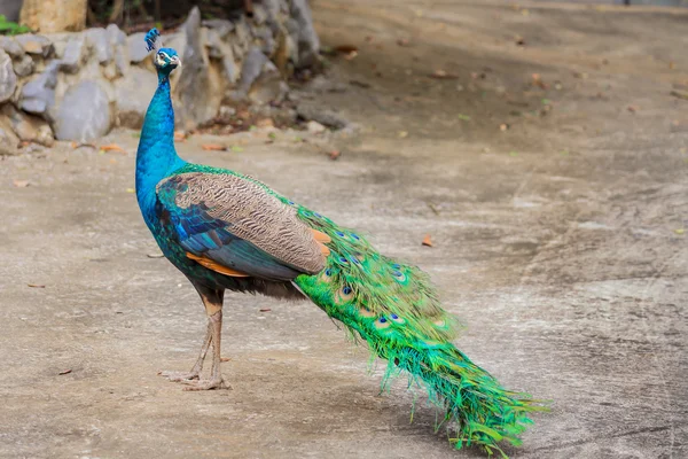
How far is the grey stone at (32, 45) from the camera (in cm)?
963.7
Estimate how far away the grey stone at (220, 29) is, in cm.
1158.6
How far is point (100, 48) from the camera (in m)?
10.156
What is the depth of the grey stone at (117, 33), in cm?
1039.1
